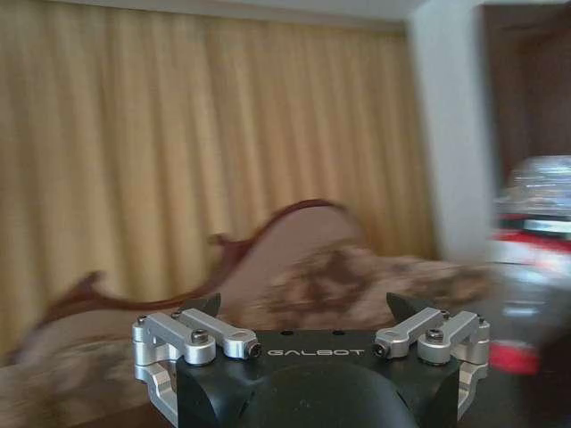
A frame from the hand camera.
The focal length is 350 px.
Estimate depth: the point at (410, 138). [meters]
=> about 2.869 meters
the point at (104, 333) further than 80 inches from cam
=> no
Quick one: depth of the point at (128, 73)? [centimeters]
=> about 204.6 centimeters
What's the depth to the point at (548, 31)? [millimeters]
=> about 1965 millimeters
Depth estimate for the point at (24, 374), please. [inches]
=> about 48.5 inches
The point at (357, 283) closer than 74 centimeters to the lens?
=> no
